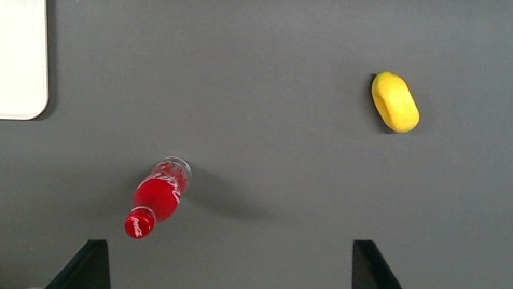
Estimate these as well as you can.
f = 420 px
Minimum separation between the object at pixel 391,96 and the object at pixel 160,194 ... 27 cm
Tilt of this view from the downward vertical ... 12 degrees
